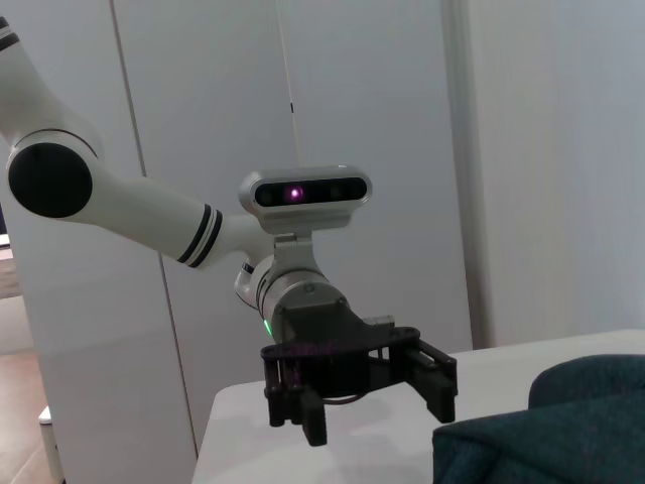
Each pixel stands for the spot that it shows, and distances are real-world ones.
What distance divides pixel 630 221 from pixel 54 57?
103.3 cm

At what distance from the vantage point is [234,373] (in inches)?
53.59

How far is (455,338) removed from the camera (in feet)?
4.28

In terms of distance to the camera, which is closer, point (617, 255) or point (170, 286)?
point (617, 255)

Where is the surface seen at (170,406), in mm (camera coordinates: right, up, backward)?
(-355, -366, -1376)

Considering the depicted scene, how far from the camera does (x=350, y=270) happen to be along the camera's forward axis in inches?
49.27

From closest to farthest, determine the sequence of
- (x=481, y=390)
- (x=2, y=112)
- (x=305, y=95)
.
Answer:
(x=2, y=112), (x=481, y=390), (x=305, y=95)

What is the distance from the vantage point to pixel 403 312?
1282 millimetres

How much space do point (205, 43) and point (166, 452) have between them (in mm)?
896

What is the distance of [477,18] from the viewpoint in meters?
1.08

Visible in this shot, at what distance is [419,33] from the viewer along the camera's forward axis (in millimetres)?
1162

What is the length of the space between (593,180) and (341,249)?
1.692 ft

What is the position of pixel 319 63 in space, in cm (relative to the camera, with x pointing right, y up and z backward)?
(-1.8, 34.4, -116.5)

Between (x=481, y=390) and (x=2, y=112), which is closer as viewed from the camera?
(x=2, y=112)

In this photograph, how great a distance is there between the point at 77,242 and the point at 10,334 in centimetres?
221.7

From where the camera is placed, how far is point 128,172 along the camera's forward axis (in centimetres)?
120.2

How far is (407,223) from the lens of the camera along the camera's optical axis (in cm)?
123.7

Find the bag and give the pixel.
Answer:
[554, 424]
